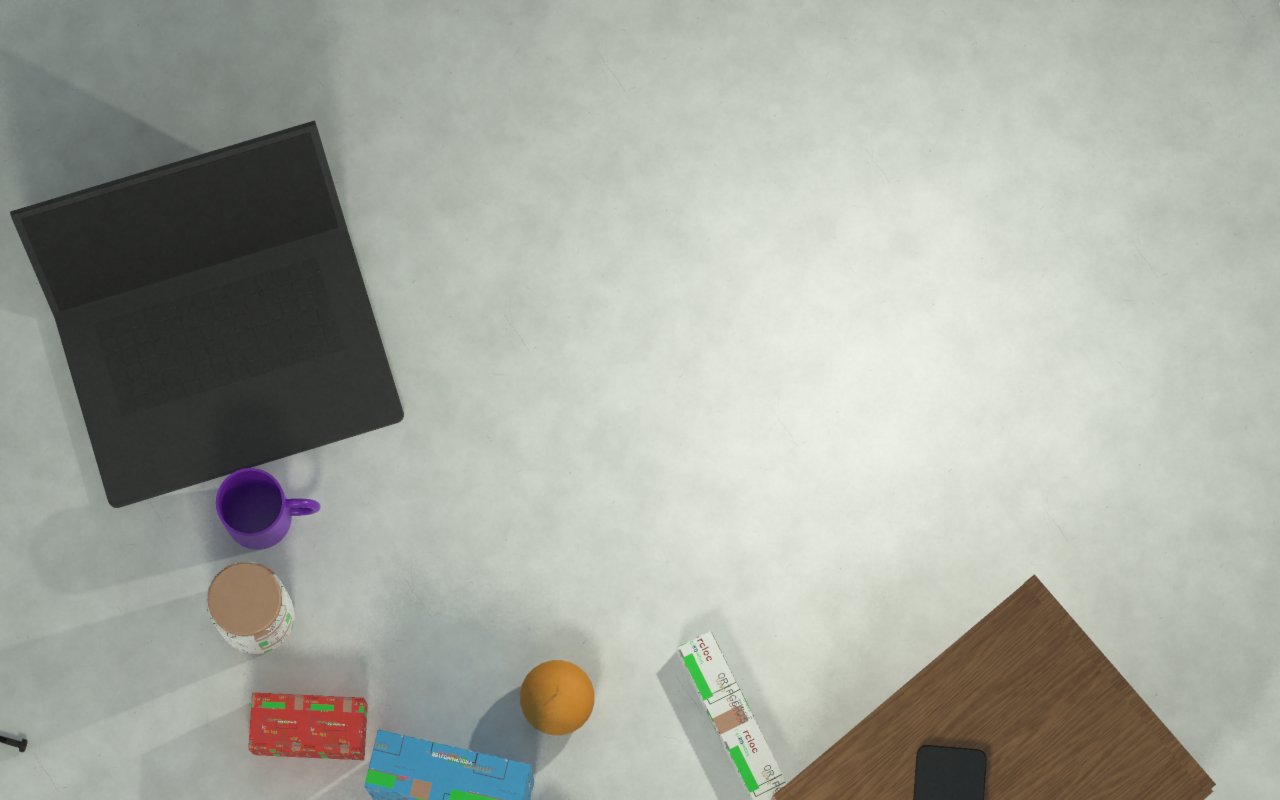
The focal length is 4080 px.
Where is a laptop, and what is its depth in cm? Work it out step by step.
Pixel: (211, 314)
Endpoints: (67, 358), (359, 270)
Apparent size = sqrt((359 - 67)^2 + (358 - 270)^2) = 305 px
Physical size ≈ 34.8 cm
Distance from the camera = focal length * physical size / apparent size = 4080 * 34.8 / 305 = 465.5 cm
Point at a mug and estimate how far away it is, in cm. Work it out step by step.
Pixel: (258, 508)
Endpoints: (237, 471), (286, 533)
Apparent size = sqrt((286 - 237)^2 + (533 - 471)^2) = 79 px
Physical size ≈ 8.9 cm
Distance from the camera = focal length * physical size / apparent size = 4080 * 8.9 / 79 = 459.6 cm
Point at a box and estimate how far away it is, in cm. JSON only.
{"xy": [731, 717], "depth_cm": 457.3}
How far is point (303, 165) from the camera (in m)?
4.568
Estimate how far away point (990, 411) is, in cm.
467.7
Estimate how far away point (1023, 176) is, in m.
4.727
